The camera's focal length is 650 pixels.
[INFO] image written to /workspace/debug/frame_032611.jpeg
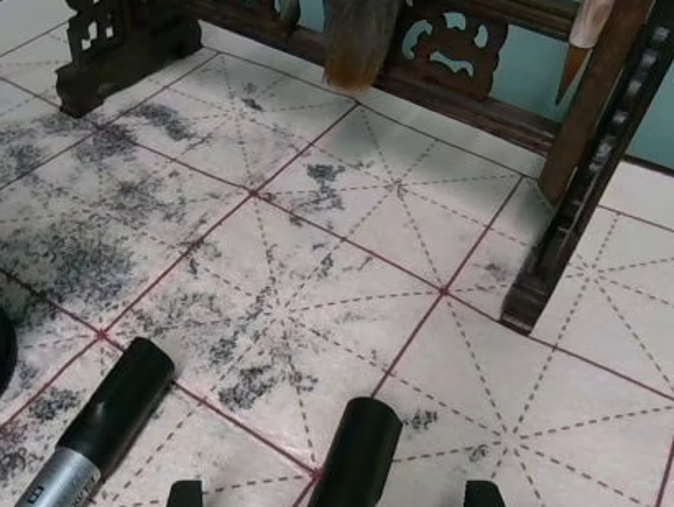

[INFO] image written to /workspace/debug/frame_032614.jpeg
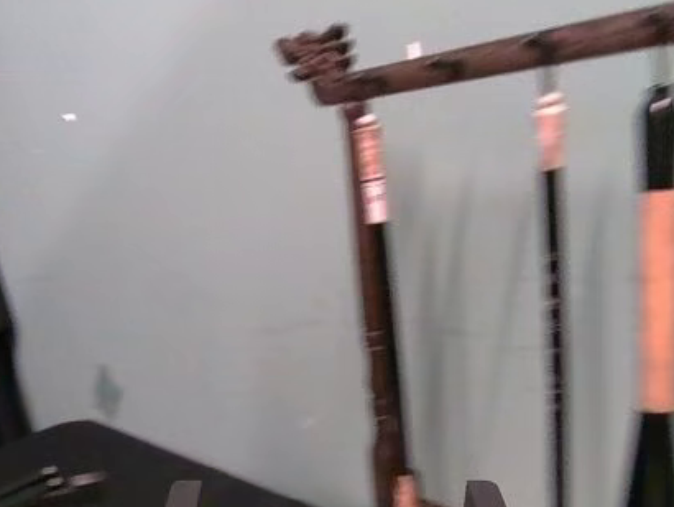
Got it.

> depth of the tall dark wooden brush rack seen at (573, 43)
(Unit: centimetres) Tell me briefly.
Roughly 24.8 cm from the viewpoint.
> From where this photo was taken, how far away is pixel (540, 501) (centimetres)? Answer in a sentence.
The camera is 42.5 cm from pixel (540, 501).
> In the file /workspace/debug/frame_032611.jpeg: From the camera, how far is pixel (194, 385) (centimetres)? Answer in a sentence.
I'd estimate 23.2 cm.
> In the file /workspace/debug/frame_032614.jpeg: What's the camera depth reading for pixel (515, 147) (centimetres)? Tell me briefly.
Somewhere near 39.1 cm.
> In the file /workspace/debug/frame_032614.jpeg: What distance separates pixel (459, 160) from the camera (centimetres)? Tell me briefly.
Somewhere near 41.5 cm.
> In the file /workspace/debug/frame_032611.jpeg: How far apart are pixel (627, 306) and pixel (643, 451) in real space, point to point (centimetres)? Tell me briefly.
Just about 7.1 cm.
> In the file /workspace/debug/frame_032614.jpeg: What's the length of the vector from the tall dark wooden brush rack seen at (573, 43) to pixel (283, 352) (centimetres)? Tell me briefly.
37.2 cm
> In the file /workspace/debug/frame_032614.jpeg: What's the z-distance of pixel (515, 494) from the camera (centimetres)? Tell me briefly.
Around 43.6 cm.
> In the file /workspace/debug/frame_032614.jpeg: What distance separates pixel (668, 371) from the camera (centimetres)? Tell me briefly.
Around 23.7 cm.
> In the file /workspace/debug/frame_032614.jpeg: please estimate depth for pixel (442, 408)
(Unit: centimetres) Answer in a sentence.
Its depth is about 46.0 cm.
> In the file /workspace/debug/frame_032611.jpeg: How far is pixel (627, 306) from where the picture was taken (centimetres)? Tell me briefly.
Roughly 27.7 cm.
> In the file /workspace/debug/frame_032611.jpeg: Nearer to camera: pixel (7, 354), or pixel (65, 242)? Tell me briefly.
Pixel (7, 354), I think.
